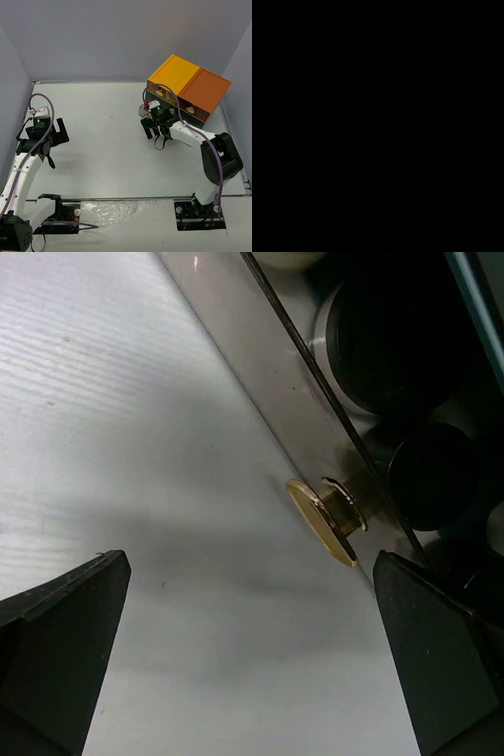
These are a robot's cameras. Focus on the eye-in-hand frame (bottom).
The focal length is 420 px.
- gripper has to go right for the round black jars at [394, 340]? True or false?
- True.
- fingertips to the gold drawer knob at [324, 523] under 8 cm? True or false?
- True.
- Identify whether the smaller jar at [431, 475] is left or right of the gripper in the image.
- Right.
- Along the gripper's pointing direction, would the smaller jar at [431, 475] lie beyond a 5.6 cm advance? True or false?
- False.
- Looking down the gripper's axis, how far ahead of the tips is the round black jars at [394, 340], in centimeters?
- 6.5 cm.
